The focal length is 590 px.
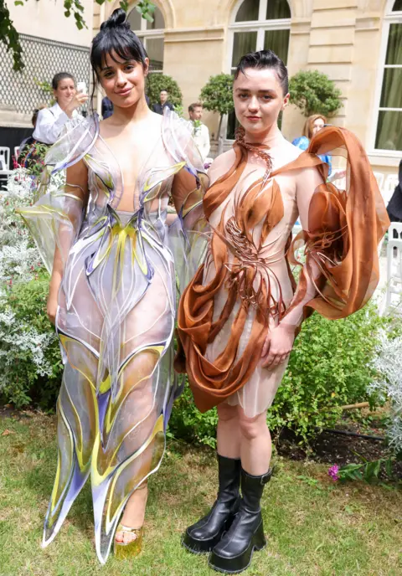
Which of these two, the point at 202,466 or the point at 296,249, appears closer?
the point at 296,249

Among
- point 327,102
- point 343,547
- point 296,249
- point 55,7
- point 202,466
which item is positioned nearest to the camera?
point 296,249

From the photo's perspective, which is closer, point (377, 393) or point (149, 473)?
point (149, 473)

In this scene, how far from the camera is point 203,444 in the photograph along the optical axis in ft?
10.5

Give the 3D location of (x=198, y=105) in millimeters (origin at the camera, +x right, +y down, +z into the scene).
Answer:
(-37, -3227, 10414)

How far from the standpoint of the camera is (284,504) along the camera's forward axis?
2.74 metres

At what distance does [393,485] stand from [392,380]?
1.86ft

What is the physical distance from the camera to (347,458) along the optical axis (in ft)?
10.4

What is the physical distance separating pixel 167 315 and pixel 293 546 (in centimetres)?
112

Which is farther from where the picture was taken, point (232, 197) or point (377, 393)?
point (377, 393)

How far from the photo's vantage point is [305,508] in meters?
2.72

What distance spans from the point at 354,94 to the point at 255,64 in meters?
10.2

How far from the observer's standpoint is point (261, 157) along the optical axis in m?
2.06

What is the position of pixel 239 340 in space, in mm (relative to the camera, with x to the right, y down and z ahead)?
(140, 188, 2113)

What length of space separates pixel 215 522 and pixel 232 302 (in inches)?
36.3

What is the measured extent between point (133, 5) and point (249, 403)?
14174mm

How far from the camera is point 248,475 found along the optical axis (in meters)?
2.24

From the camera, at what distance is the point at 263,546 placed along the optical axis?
2422mm

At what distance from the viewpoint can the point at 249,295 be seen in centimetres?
209

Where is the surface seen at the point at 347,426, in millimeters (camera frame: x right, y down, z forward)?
(873, 828, 3512)

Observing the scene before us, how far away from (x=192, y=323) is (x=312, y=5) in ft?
36.9

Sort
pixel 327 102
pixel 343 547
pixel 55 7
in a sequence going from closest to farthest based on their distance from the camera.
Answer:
pixel 343 547
pixel 327 102
pixel 55 7

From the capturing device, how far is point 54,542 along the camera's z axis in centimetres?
241
